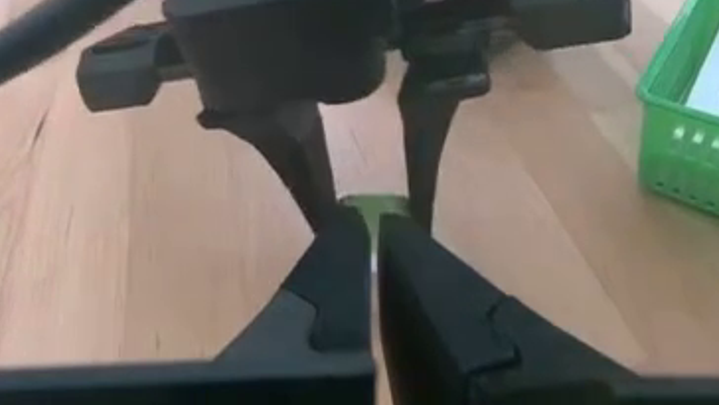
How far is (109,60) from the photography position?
8.53 inches

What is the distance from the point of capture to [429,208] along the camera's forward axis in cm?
24.8

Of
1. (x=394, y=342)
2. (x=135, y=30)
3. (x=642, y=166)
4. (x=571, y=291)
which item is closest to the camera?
(x=394, y=342)

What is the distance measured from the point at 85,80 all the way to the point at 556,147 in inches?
8.82

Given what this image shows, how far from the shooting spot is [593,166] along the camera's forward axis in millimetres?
317

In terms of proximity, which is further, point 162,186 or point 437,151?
point 162,186

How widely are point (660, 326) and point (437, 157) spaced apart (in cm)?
11.0

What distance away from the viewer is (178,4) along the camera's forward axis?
152mm

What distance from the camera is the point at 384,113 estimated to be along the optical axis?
34.7cm

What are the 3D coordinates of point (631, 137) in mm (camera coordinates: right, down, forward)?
(138, -34, 332)

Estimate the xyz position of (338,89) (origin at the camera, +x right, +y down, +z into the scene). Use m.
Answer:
(-0.005, -0.029, 0.164)

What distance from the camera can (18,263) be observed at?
0.274 metres

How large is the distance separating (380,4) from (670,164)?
7.36 inches

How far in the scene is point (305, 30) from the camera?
0.500 feet

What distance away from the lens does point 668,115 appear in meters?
0.262

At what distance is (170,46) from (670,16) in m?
0.336

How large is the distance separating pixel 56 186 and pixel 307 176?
0.480 ft

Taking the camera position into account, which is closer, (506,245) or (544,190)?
(506,245)

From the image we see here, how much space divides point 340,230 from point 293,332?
1.24 inches

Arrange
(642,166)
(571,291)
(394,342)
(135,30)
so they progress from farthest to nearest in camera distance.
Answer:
(642,166) > (571,291) > (135,30) > (394,342)

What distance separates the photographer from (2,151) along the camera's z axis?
32.5cm

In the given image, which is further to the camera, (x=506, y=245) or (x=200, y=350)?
(x=506, y=245)

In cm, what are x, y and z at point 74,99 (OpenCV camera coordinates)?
(-16.4, -5.9, 35.7)
